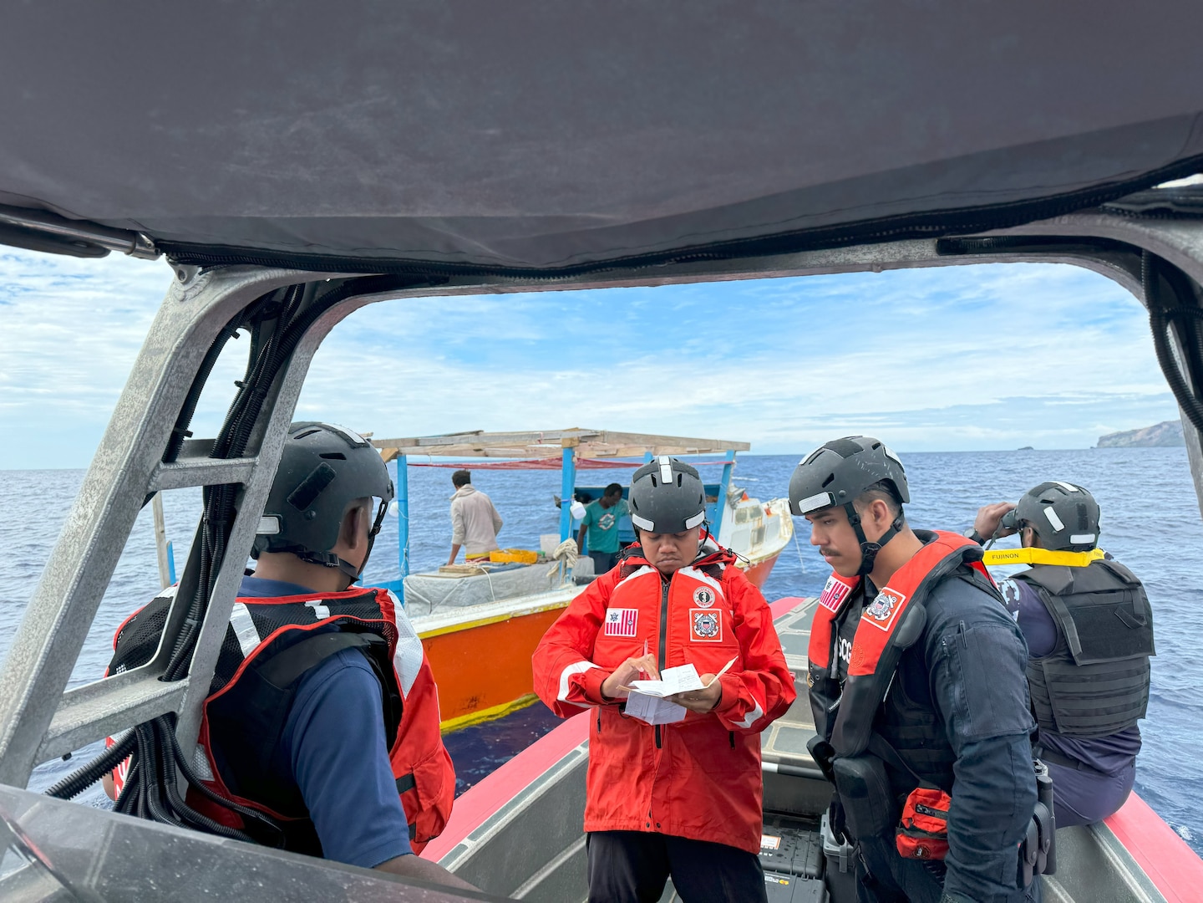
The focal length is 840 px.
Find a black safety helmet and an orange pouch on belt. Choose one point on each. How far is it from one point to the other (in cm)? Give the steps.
Black safety helmet: pixel (322, 492), depth ≈ 163.7 cm
Orange pouch on belt: pixel (924, 825), depth ≈ 177.6 cm
Gap in the image plane ≈ 141.2 cm
Depth gap = 177.6 − 163.7 = 13.9 cm
Straight-line distance = √(gap in the image plane² + depth gap²) = √(141.2² + 13.9²) = 141.9 cm
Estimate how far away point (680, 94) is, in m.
1.15
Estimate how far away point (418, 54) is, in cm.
113.9
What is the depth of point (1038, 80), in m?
1.12
